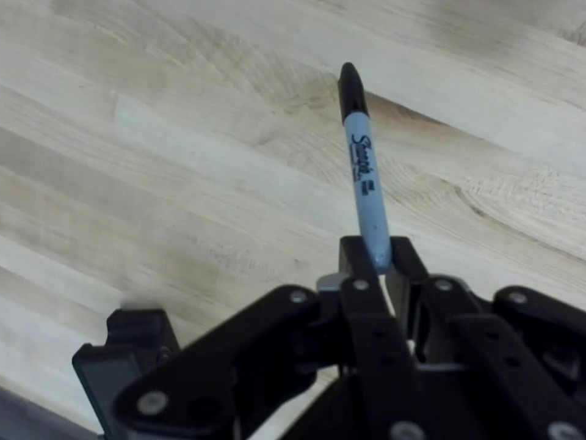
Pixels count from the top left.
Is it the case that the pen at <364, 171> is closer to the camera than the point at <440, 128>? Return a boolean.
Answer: true
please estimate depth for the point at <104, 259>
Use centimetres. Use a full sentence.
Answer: The point at <104, 259> is at a depth of 49.6 centimetres.
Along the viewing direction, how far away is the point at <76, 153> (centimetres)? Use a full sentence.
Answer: The range from the camera to the point at <76, 153> is 45.7 centimetres.
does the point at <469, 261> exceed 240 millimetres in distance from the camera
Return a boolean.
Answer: true
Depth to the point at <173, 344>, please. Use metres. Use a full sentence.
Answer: Seen from the camera, the point at <173, 344> lies at a depth of 0.499 metres.
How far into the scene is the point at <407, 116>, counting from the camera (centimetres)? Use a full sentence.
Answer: The point at <407, 116> is at a depth of 36.7 centimetres.
